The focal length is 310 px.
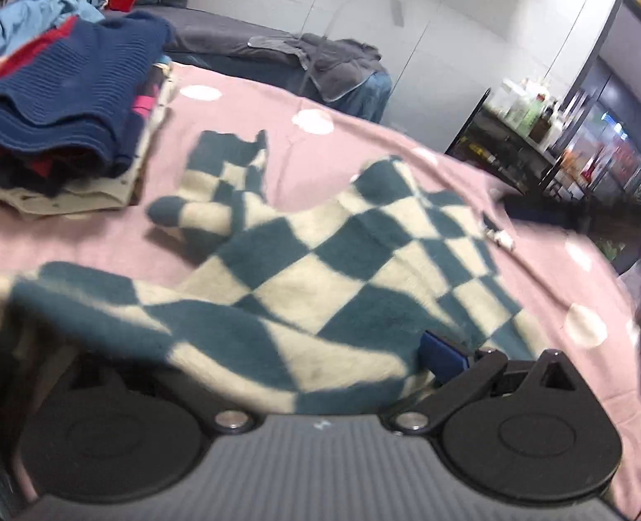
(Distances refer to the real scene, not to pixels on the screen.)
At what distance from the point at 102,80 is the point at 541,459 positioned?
0.32 m

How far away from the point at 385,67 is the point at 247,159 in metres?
1.29

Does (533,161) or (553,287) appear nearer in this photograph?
(553,287)

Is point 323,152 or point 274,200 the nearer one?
point 274,200

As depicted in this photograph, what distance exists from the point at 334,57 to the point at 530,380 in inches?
38.29

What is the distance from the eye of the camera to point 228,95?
17.50 inches

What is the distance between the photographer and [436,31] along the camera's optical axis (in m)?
1.03

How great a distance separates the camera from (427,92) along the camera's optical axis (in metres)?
1.23

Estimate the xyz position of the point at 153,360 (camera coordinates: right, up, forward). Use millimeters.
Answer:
(-53, -32, 83)

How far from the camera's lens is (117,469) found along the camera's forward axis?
38mm

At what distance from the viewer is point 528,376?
0.244 feet

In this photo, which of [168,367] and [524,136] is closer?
[168,367]

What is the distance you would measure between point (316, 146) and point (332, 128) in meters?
0.08

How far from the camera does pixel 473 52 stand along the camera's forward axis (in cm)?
102.0

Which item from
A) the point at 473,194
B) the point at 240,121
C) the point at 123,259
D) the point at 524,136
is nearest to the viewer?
the point at 123,259

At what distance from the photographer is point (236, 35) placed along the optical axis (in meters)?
0.78

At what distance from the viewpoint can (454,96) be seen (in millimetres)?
1184

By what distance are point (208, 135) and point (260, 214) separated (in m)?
0.21

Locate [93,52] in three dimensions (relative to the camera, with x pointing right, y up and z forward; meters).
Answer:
(-0.221, 0.201, 0.181)

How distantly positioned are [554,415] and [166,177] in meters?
0.32

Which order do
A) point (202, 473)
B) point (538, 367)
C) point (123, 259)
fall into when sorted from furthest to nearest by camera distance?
point (123, 259) > point (538, 367) > point (202, 473)

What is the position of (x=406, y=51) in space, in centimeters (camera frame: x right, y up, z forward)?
(40.7, 97.6, 115.1)

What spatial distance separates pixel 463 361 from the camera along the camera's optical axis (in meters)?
0.10
